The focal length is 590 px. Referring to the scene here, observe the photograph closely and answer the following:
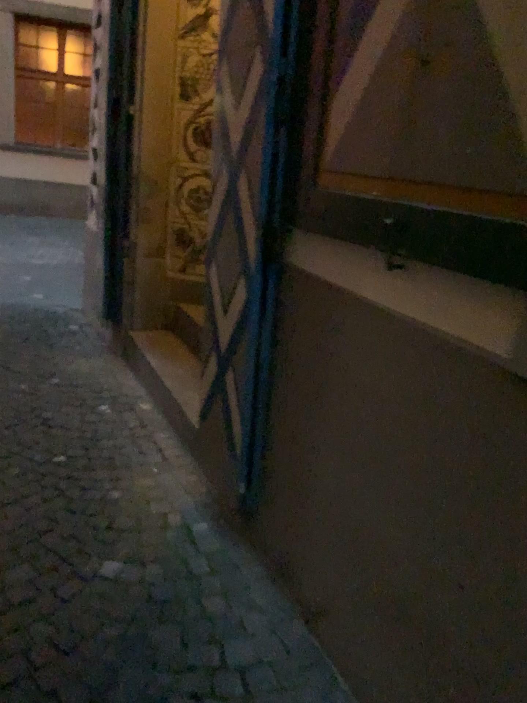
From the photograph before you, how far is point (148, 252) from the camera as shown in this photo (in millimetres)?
3484

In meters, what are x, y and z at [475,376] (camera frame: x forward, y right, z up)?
(1.07, 0.38, -0.06)

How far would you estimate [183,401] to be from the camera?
8.72ft

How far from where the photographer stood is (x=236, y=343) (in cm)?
181

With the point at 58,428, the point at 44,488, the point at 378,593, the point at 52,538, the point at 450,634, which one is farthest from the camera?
the point at 58,428

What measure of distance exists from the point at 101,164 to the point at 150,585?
2419 mm

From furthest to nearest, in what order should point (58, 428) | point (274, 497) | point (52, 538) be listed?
point (58, 428), point (52, 538), point (274, 497)

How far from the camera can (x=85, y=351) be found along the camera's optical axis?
3.77m

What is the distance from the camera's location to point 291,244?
5.44ft

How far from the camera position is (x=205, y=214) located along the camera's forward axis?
343cm

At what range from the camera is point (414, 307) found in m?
1.22

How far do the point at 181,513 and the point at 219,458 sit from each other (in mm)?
284

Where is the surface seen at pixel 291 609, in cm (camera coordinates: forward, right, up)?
(173, 8, -78)

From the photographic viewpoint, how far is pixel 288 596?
177 centimetres

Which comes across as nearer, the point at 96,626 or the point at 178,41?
the point at 96,626

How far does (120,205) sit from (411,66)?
259cm

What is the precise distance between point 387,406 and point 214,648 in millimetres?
844

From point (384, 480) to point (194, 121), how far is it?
8.62 feet

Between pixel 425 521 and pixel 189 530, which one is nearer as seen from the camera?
pixel 425 521

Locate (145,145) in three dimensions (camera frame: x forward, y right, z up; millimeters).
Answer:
(3281, -651, 1102)

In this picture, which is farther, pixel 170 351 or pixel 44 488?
pixel 170 351

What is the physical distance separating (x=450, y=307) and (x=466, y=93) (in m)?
0.38

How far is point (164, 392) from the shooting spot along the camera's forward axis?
296 centimetres
